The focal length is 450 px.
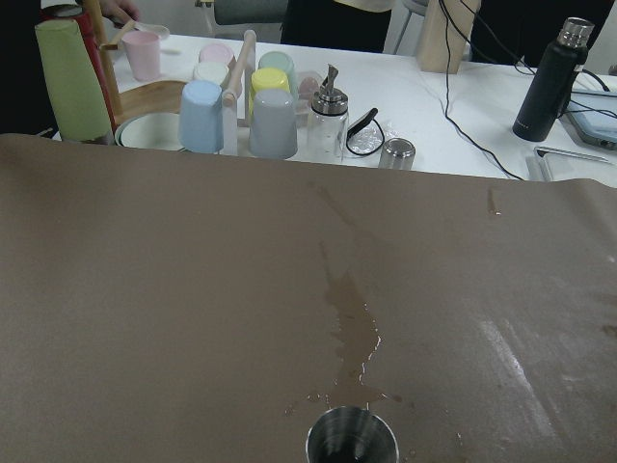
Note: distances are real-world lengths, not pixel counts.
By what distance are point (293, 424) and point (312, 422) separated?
0.051ft

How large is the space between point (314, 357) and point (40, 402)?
0.220 metres

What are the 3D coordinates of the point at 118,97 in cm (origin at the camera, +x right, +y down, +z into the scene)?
(-35.2, -25.1, 82.6)

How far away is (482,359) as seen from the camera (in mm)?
408

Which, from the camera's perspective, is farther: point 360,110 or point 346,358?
point 360,110

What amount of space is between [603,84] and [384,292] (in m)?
1.024

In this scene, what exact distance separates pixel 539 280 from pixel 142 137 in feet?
2.044

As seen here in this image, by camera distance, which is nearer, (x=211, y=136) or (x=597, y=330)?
(x=597, y=330)

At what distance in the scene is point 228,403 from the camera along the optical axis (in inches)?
14.13

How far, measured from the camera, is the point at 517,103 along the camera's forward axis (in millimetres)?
1045

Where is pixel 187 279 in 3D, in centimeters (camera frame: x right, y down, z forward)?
(-12.2, 4.5, 44.9)

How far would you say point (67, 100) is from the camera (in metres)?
0.605

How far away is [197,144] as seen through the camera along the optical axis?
64.6 cm

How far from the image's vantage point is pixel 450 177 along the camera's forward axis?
61.6 cm

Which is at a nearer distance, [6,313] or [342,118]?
[6,313]

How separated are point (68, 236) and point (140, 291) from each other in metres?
0.116

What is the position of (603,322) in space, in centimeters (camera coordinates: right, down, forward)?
(29.7, 8.9, 45.1)

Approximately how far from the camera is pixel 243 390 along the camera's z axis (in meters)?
0.368

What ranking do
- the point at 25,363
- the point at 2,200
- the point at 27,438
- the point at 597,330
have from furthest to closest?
the point at 2,200
the point at 597,330
the point at 25,363
the point at 27,438

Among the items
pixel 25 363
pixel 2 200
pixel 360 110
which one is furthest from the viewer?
pixel 360 110

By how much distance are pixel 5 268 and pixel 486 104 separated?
97.6 centimetres

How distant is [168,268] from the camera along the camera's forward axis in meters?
0.456

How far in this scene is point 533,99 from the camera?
34.62 inches
